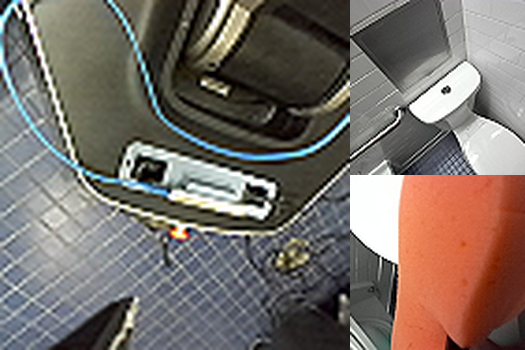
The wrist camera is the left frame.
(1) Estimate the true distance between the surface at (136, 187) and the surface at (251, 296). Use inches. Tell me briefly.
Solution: A string stretched from the surface at (136, 187) to the surface at (251, 296) would measure 31.5 inches.
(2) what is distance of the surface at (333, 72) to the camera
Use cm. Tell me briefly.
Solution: From where the picture was taken, the surface at (333, 72) is about 34.6 centimetres away.
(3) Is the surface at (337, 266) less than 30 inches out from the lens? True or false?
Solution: false
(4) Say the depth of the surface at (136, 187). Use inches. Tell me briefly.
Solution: The surface at (136, 187) appears at a camera distance of 15.5 inches.
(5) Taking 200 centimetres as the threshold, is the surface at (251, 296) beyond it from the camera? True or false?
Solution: false
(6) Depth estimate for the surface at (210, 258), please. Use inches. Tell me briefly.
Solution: The surface at (210, 258) is at a depth of 36.8 inches.
